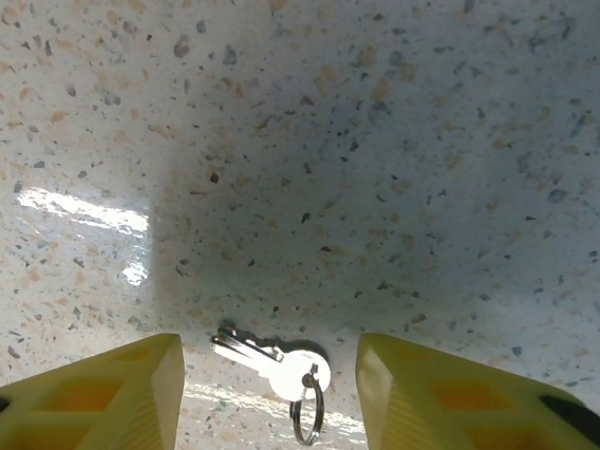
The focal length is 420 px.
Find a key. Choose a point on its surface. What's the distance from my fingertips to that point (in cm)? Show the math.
Where the fingertips would meet: pixel (269, 354), depth ≈ 9.3 cm
Key: pixel (284, 368), depth ≈ 10.7 cm
Forward = object depth - fingertip depth = 10.7 - 9.3 = 1.4 cm
Right of the fingertips ≈ 0.4 cm
Down from the fingertips ≈ 0.9 cm
Distance = sqrt(forward^2 + right^2 + down^2) = sqrt(1.4^2 + 0.4^2 + 0.9^2) = 1.7 cm
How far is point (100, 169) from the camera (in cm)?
9.2
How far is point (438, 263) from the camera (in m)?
0.09
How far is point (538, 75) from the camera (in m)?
0.08
